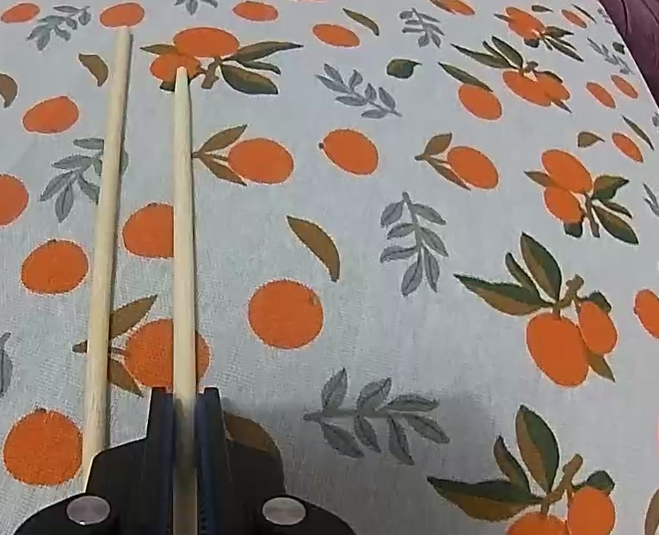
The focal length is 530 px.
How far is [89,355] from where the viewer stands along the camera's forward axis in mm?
127

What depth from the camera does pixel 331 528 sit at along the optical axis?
7.7 centimetres

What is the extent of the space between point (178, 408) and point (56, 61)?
15.5 cm

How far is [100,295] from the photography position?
136 millimetres

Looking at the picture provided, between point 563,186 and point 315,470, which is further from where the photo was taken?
point 563,186

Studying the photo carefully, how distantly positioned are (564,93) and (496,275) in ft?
0.467

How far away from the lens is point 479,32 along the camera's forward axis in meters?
0.267

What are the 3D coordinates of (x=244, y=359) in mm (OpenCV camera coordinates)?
(-22, 24, 138)

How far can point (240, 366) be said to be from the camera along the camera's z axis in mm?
136

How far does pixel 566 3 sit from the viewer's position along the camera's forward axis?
0.339 metres

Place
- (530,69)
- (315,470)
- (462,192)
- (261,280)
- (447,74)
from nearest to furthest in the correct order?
(315,470) → (261,280) → (462,192) → (447,74) → (530,69)

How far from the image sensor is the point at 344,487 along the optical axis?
0.413ft

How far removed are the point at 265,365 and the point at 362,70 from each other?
0.462 feet

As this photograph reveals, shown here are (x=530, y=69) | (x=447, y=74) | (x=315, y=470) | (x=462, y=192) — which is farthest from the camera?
(x=530, y=69)

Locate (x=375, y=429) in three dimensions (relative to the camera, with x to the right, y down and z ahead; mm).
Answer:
(14, 42, 136)

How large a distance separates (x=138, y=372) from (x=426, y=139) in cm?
13.8

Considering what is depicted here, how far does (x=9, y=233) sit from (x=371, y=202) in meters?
0.117

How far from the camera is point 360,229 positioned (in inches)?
6.70

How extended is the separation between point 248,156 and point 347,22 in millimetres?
109

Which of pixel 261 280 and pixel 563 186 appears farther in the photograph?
pixel 563 186

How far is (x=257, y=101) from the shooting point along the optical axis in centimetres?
19.3

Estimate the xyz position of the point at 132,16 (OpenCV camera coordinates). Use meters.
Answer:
(-0.083, -0.116, 0.211)
